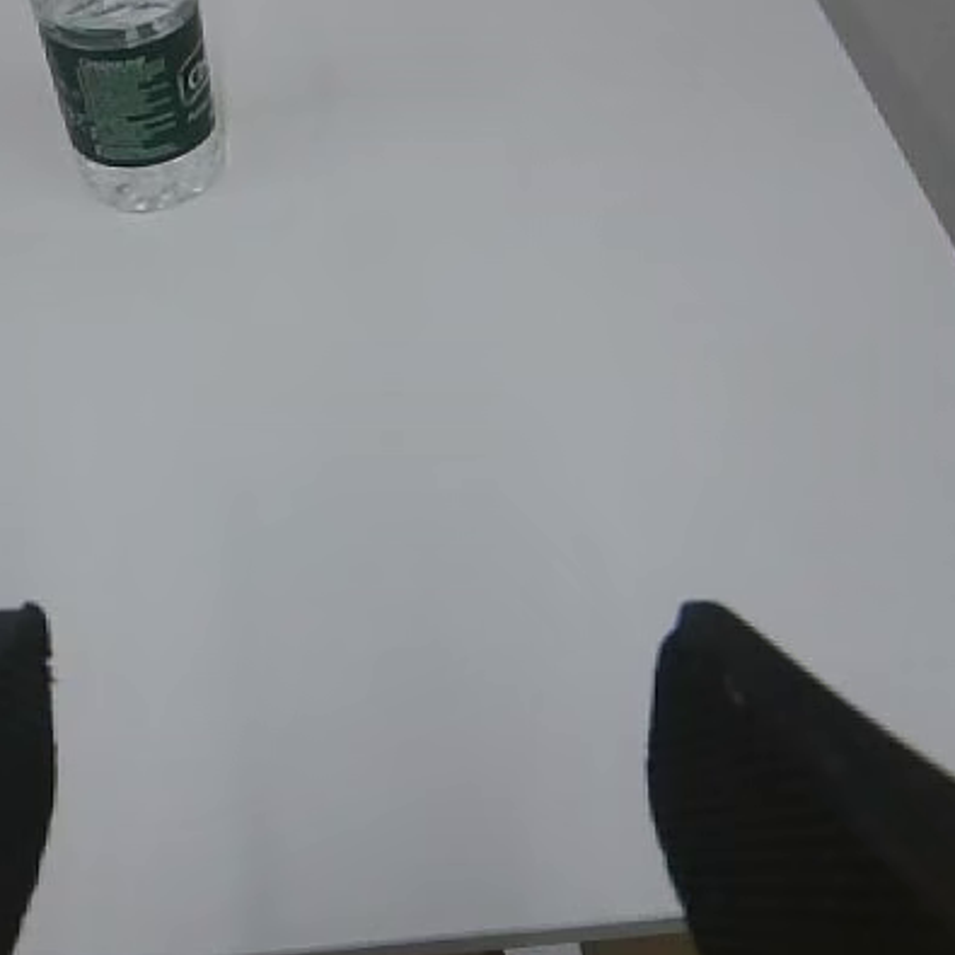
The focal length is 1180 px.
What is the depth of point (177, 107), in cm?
45.0
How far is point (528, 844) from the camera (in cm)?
31.8
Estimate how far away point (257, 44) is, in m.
0.546
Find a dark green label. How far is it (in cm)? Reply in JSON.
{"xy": [129, 93], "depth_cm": 43.7}
